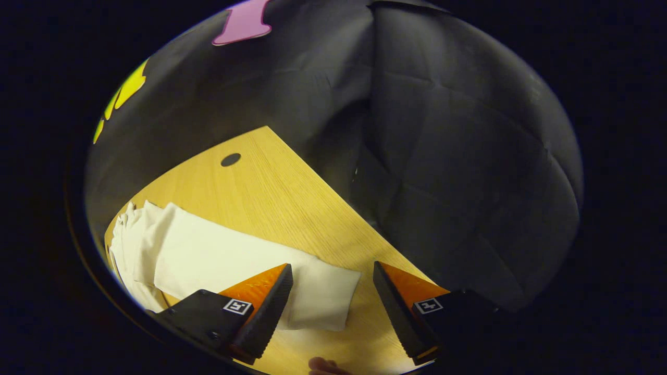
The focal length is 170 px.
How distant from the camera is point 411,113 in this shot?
38.7cm

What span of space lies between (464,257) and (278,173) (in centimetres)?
59.0

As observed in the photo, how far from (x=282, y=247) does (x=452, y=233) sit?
18.75 inches

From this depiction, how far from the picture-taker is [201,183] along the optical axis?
0.946 ft

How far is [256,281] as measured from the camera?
9.9cm

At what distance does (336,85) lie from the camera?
45.6 centimetres

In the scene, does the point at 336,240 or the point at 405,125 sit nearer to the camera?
the point at 336,240

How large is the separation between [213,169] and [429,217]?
631mm

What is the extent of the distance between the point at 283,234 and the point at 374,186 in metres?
0.495

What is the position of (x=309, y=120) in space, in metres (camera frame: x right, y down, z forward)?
(-0.084, -0.276, 0.518)

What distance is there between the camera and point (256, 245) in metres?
0.194

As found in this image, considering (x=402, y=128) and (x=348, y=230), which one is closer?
(x=348, y=230)

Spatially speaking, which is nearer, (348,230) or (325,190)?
(348,230)

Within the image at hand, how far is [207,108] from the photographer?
0.314 meters

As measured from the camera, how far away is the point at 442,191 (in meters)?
0.401

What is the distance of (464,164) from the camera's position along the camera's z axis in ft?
1.048

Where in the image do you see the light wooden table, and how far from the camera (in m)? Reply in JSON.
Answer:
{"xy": [276, 183], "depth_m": 0.284}

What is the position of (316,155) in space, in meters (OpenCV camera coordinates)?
(-0.068, -0.154, 0.610)

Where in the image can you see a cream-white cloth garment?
[157, 250]
